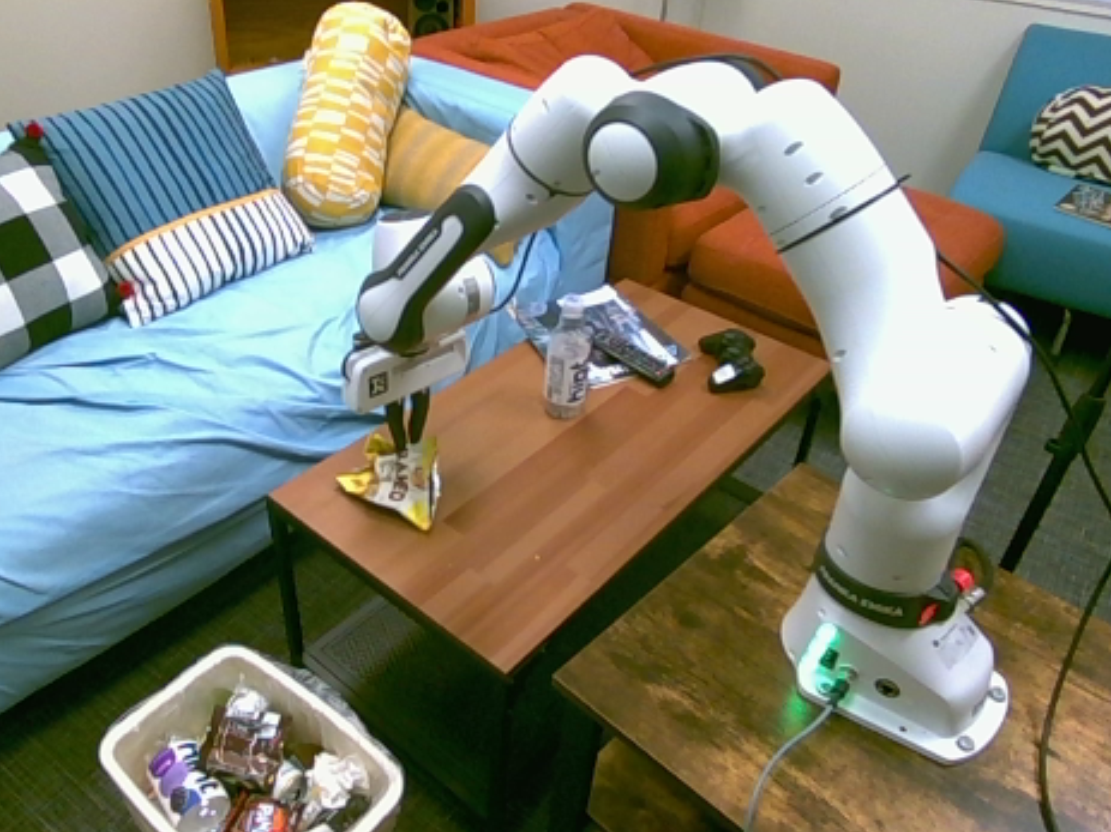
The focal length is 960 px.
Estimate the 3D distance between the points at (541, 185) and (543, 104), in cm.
8.0
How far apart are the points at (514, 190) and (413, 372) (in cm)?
38.8
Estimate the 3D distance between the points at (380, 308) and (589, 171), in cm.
29.2
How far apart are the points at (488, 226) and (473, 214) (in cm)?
1.9
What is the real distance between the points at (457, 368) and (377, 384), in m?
0.141
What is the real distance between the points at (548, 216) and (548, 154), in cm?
7.9
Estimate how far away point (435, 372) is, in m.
1.324
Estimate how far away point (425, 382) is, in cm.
131.8
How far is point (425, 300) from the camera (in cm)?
106.1
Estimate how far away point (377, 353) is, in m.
1.250
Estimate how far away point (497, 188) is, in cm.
97.9
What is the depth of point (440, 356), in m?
1.319
